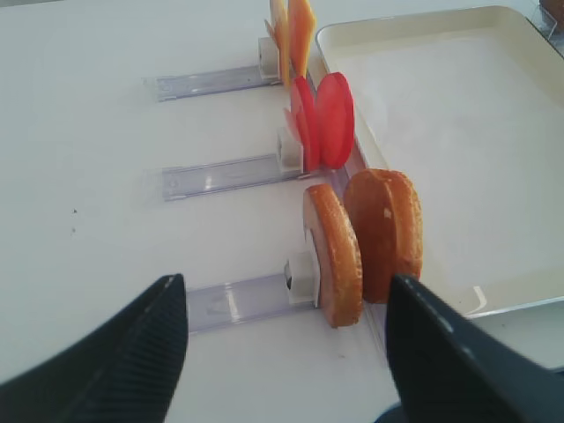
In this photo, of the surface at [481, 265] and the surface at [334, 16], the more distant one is the surface at [334, 16].
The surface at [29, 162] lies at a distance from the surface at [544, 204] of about 19 inches.
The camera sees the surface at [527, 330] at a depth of 13 inches.
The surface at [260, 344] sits 12 inches from the camera.
